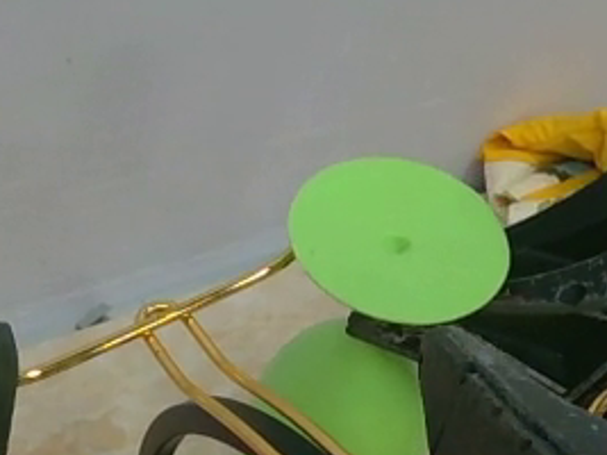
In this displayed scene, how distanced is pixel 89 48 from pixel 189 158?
0.119 m

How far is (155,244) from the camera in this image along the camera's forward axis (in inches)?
24.60

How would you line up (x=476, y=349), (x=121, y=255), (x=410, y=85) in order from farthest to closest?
(x=410, y=85) → (x=121, y=255) → (x=476, y=349)

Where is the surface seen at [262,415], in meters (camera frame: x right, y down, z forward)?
(-0.011, 0.051, 0.242)

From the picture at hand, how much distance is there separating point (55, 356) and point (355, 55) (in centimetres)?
28.4

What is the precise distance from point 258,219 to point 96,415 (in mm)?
199

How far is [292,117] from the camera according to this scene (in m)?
0.616

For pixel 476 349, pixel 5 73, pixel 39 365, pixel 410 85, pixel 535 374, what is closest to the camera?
pixel 476 349

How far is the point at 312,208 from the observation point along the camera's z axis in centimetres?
31.0

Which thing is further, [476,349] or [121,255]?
[121,255]

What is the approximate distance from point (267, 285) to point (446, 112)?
20.0cm

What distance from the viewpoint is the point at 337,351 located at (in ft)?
1.179

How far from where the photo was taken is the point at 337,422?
0.354m

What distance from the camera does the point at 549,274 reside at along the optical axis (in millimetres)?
305

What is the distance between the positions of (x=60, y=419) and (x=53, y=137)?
0.567 feet

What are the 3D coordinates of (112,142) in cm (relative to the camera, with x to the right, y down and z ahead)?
(-11.9, -5.3, 54.4)

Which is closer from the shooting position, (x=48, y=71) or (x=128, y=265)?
(x=48, y=71)

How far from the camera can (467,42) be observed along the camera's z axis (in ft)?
2.182

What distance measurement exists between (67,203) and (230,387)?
158mm

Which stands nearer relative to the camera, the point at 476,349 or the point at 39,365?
the point at 476,349

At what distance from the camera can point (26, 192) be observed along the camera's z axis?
0.531 m

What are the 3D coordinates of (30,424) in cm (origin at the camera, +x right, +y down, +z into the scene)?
(-16.7, 12.0, 52.9)

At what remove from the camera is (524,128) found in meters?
0.752
